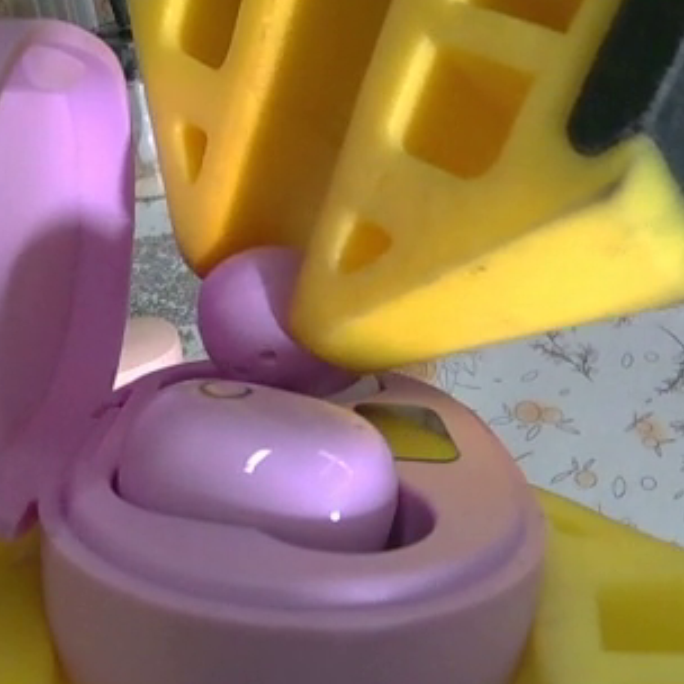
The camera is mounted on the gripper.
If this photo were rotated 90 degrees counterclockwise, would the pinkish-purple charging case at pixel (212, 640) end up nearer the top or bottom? Bottom
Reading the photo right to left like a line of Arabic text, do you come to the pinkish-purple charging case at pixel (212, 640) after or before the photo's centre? After
